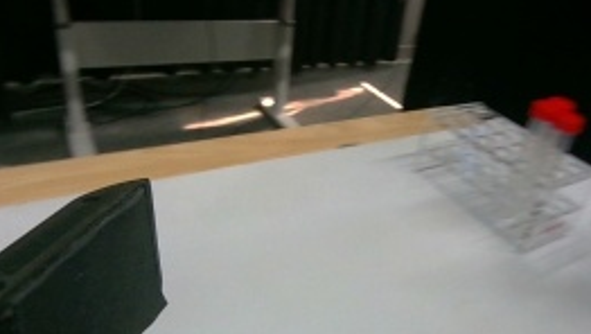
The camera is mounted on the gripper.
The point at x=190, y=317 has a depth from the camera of 0.33 meters.
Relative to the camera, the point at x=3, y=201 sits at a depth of 0.45 meters.
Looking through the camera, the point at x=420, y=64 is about 1.64 meters away.
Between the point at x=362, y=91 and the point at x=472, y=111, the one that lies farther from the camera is the point at x=362, y=91.
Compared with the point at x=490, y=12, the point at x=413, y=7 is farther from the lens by 1.37 meters.
